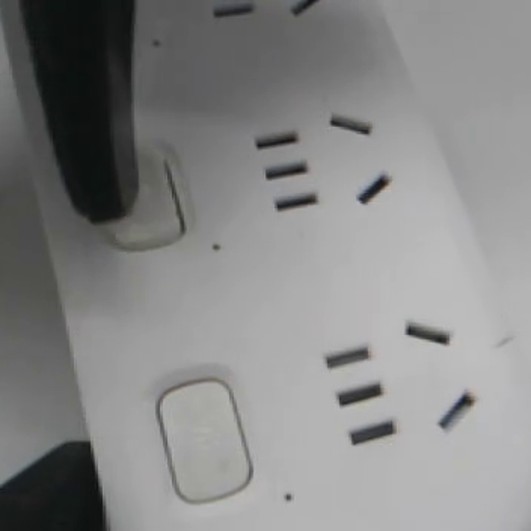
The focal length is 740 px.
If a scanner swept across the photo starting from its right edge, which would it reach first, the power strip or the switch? the power strip
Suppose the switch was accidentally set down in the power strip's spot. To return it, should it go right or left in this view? left
